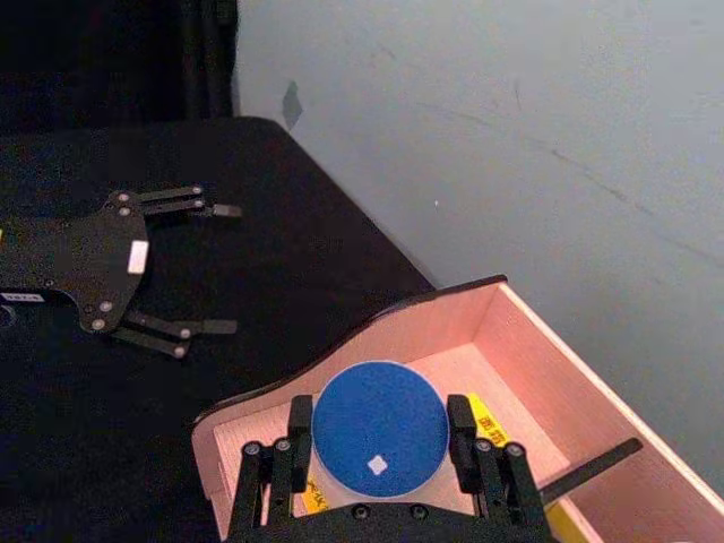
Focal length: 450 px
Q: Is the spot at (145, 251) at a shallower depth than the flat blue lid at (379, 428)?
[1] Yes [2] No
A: 2
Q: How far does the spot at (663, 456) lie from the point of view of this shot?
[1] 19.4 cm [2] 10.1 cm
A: 1
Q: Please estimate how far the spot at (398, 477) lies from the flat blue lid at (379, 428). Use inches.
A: 0.7 in.
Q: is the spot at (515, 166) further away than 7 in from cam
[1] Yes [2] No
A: 1
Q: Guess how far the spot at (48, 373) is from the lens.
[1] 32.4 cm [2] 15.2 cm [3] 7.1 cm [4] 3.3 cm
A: 1
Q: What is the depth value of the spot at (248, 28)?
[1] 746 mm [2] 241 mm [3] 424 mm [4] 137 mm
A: 1
